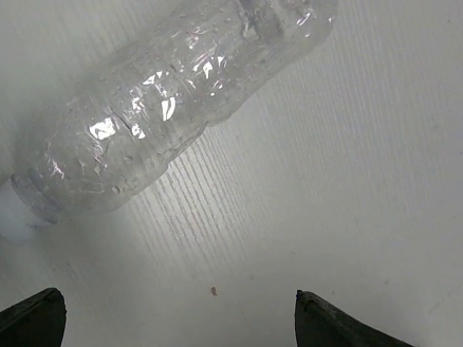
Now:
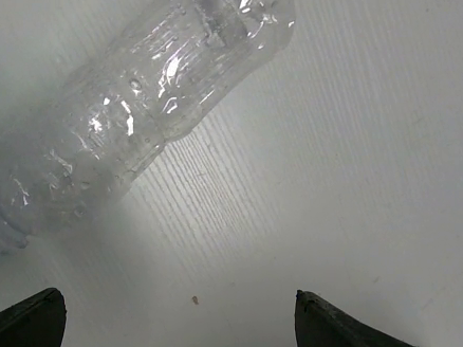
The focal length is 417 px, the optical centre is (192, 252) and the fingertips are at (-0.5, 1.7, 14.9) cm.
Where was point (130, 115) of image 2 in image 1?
[177, 93]
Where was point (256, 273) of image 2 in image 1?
[274, 267]
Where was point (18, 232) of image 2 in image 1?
[52, 206]
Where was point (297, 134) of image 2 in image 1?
[322, 131]
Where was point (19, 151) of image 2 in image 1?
[56, 126]
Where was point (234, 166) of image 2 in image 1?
[259, 159]
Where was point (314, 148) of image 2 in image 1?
[337, 146]
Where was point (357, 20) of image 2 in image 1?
[387, 24]
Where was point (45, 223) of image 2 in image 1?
[79, 199]
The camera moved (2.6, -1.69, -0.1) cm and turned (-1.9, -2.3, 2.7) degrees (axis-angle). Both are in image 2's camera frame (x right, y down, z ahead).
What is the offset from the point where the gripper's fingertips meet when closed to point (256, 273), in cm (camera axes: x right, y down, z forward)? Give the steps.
Match in image 1: (274, 267)
Lens distortion: small
Without the rotation = (274, 267) rotated by (1.9, 2.3, -2.7) degrees = (292, 249)
Shift in x = 292 - 256 = 36 px
Pixels from centre = 292 - 192 = 100 px
Depth = (focal length × move right - pixels from centre × move ahead) / shift = (417 × 2.6 - 100 × (-0.1)) / 36 = (1084.2 - (-10)) / 36 = 1094.2 / 36 = 30.4 cm
Right of the camera = (x - centre x) × depth / focal length = (256 - 192) × 30.4 / 417 = 4.7 cm
Down from the camera = (y - centre y) × depth / focal length = (273 - 252) × 30.4 / 417 = 1.5 cm
Offset = (right, down, depth) - fingertips = (4.7, 1.5, 30.4) - (-0.5, 1.7, 14.9) = (5.2, -0.2, 15.5) cm
Between the fingers? no
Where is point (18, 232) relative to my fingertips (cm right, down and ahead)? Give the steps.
Match in image 1: (52, 206)
Lens distortion: small
Without the rotation = (52, 206) rotated by (1.9, 2.3, -2.7) degrees = (68, 199)
Shift in x = 68 - 18 = 50 px
Pixels from centre = 68 - 192 = -124 px
Depth = (focal length × move right - pixels from centre × move ahead) / shift = (417 × 2.6 - (-124) × (-0.1)) / 50 = (1084.2 - 12.4) / 50 = 1071.8 / 50 = 21.4 cm
Right of the camera = (x - centre x) × depth / focal length = (18 - 192) × 21.4 / 417 = -8.9 cm
Down from the camera = (y - centre y) × depth / focal length = (232 - 252) × 21.4 / 417 = -1.0 cm
Offset = (right, down, depth) - fingertips = (-8.9, -1.0, 21.4) - (-0.5, 1.7, 14.9) = (-8.4, -2.7, 6.5) cm
Between the fingers? no
